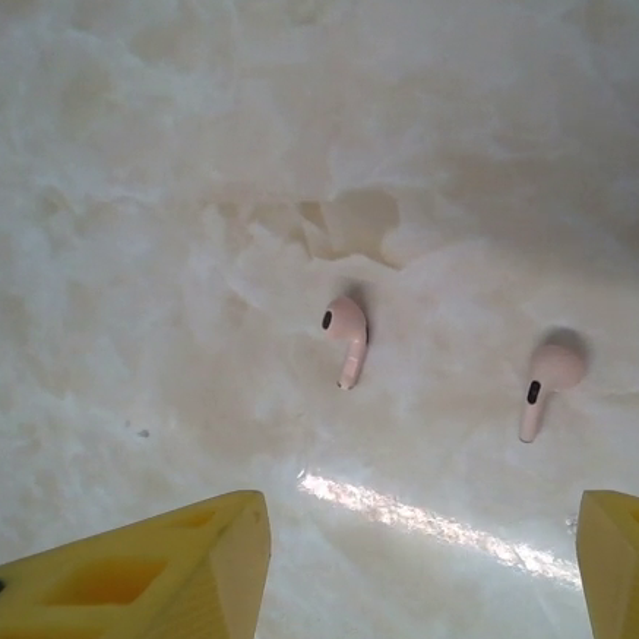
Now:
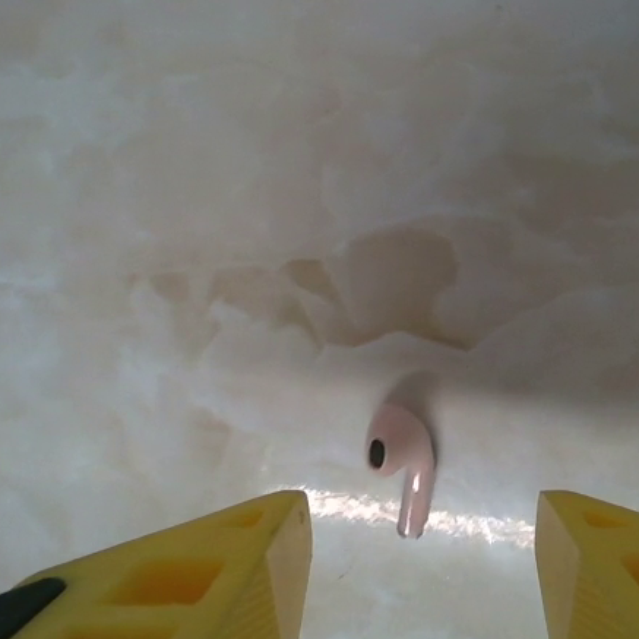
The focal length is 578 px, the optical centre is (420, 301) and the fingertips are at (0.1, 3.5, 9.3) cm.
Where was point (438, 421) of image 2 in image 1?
[374, 315]
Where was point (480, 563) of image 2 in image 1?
[387, 413]
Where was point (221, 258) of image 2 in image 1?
[261, 195]
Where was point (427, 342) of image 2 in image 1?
[375, 263]
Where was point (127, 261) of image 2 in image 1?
[205, 191]
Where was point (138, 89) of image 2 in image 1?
[230, 85]
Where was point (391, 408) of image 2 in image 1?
[343, 298]
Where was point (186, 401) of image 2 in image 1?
[224, 285]
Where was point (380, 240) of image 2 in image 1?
[356, 194]
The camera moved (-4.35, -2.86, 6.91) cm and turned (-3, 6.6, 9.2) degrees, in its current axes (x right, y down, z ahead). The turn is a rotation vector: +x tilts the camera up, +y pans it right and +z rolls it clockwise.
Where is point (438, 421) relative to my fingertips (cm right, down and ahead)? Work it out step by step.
In image 1: (374, 315)
Lens distortion: small
Corrected for the turn = (374, 315) rotated by (3, -6.6, -9.2) degrees = (307, 297)
Disparity in x = 307 - 438 = -131 px
Pixels from centre = 307 - 420 = -113 px
Depth = (focal length * move right - pixels from centre * move ahead) / disparity = (578 * (-4.35) - (-113) * 6.91) / (-131) = (-2514.3 - (-780.83)) / (-131) = -1733.47 / (-131) = 13.2 cm
Right of the camera = (x - centre x) * depth / focal length = (438 - 420) * 13.2 / 578 = 0.4 cm
Down from the camera = (y - centre y) * depth / focal length = (421 - 301) * 13.2 / 578 = 2.7 cm
Offset = (right, down, depth) - fingertips = (0.4, 2.7, 13.2) - (0.1, 3.5, 9.3) = (0.3, -0.8, 3.9) cm
Is that point where the fingertips would close? no
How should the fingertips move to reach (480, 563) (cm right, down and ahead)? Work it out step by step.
In image 1: (387, 413)
Lens distortion: small
Corrected for the turn = (387, 413) rotated by (3, -6.6, -9.2) degrees = (336, 392)
Disparity in y = 392 - 563 = -171 px
Pixels from centre = 392 - 301 = 91 px
Depth = (focal length * move down - pixels from centre * move ahead) / disparity = (578 * (-2.86) - 91 * 6.91) / (-171) = (-1653.08 - 628.81) / (-171) = -2281.89 / (-171) = 13.3 cm
Right of the camera = (x - centre x) * depth / focal length = (480 - 420) * 13.3 / 578 = 1.4 cm
Down from the camera = (y - centre y) * depth / focal length = (563 - 301) * 13.3 / 578 = 6.0 cm
Offset = (right, down, depth) - fingertips = (1.4, 6.0, 13.3) - (0.1, 3.5, 9.3) = (1.3, 2.5, 4.0) cm
Is that point where the fingertips would close? no
